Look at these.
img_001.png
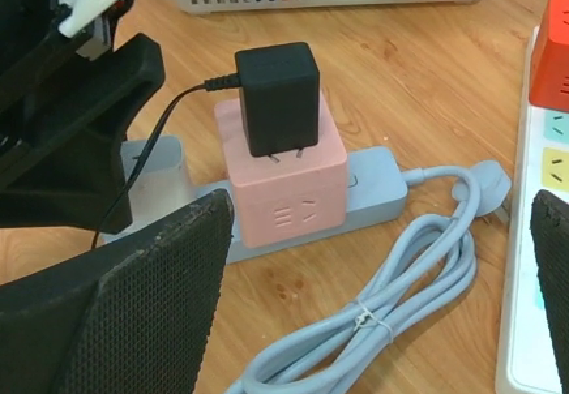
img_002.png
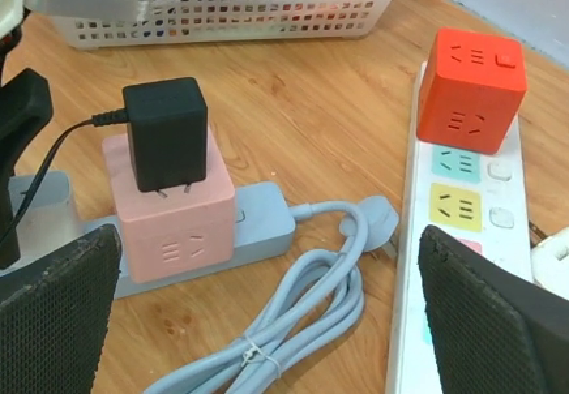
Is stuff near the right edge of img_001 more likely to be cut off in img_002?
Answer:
no
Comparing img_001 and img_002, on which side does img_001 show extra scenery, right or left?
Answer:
left
